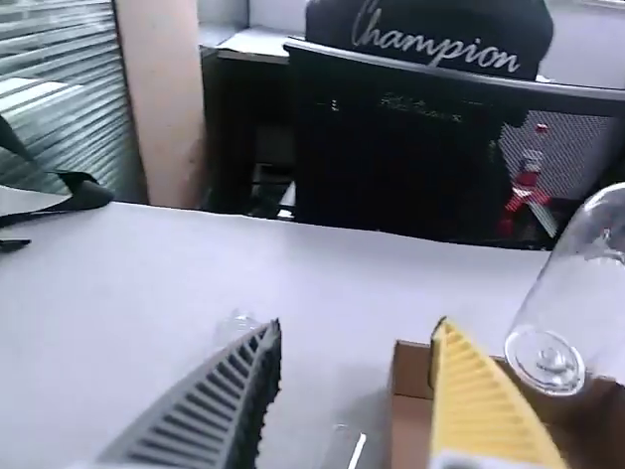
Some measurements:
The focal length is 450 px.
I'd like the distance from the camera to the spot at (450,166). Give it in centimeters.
59.7 cm
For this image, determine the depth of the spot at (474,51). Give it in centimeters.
75.8 cm
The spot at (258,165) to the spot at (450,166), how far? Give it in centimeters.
144.3 cm
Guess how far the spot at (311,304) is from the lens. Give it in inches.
16.6 in
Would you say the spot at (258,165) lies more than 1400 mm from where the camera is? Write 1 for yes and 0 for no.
1
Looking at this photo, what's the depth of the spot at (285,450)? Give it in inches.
11.7 in
